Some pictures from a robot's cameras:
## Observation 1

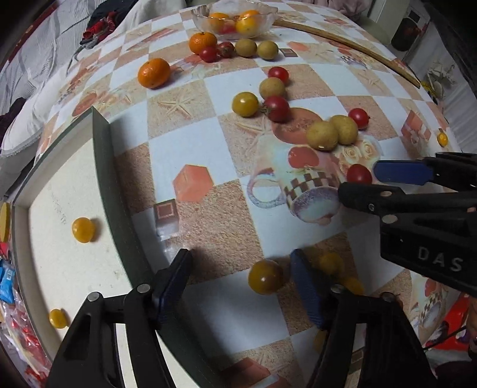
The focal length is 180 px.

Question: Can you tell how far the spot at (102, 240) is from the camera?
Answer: Roughly 12.2 cm

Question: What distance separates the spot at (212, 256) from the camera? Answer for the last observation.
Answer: Roughly 12.3 cm

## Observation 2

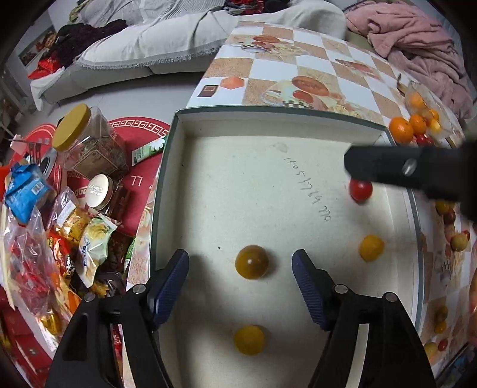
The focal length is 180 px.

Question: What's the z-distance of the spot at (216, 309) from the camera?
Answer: Roughly 11.6 cm

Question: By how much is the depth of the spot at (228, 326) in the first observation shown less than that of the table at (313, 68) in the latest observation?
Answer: 10.2 cm

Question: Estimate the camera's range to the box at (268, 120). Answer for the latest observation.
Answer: Roughly 14.7 cm

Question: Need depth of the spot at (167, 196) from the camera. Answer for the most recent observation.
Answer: Roughly 12.3 cm

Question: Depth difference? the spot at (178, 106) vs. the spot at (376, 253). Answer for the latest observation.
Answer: Roughly 79.2 cm

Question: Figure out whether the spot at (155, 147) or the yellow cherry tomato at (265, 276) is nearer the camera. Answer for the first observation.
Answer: The yellow cherry tomato at (265, 276)

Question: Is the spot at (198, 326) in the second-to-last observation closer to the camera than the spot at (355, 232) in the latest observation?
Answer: Yes

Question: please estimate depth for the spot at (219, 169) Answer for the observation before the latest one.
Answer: Roughly 13.8 cm

